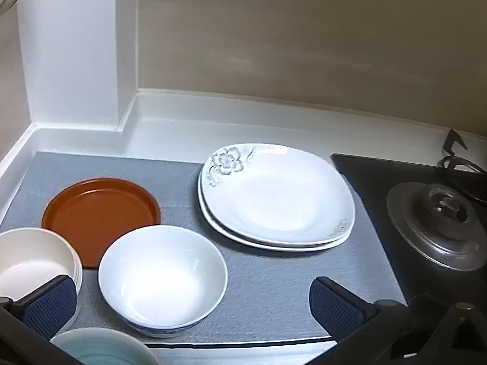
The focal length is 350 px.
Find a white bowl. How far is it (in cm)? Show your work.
Pixel: (161, 276)
Edge pixels: (122, 236), (204, 317)
Span in pixels = √((204 − 122)² + (317 − 236)²) = 115 px
Physical span ≈ 11.3 cm
Distance from the camera = focal length × physical span / span in pixels = 350 × 11.3 / 115 = 34.4 cm
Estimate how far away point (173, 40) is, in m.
0.60
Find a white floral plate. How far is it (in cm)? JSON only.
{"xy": [278, 195], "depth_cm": 50.1}
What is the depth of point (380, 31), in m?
0.55
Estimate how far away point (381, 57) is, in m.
0.58
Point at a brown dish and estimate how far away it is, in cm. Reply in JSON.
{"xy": [91, 213], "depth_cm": 45.0}
